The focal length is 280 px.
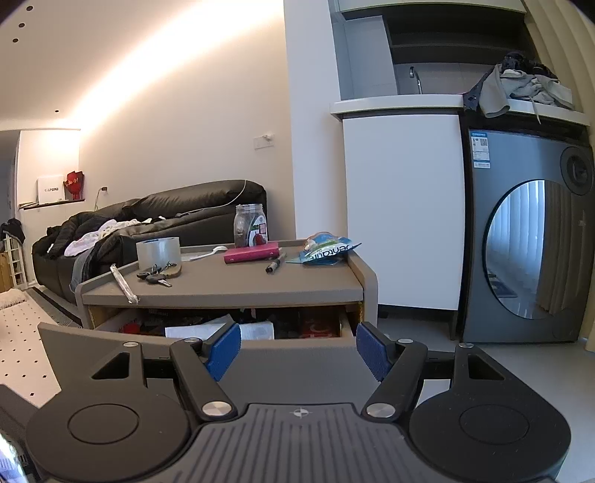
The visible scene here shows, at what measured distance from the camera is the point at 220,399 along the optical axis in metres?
0.061

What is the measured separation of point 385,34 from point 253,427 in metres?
1.688

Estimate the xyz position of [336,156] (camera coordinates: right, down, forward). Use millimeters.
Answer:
(159, -454, 1103)

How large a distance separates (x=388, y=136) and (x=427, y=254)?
45.6 cm

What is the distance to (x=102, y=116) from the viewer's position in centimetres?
258.1

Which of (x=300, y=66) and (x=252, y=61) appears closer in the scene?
(x=300, y=66)

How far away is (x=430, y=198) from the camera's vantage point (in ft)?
2.921

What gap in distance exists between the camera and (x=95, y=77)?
2.491m

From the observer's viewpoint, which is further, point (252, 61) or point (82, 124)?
point (82, 124)

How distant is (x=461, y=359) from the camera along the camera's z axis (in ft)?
0.246

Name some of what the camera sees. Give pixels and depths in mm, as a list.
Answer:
- table (223, 288): 340 mm
- pen (274, 265): 417 mm
- drawer (273, 370): 204 mm

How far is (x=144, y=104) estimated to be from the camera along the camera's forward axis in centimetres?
217.7

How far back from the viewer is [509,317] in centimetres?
78.9

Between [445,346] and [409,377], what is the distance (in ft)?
3.512

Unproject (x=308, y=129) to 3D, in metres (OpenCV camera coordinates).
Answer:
(0.040, -0.597, 1.125)

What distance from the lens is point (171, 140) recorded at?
6.882 feet

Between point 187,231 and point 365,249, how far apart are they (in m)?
0.722

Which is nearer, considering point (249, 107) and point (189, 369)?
point (189, 369)
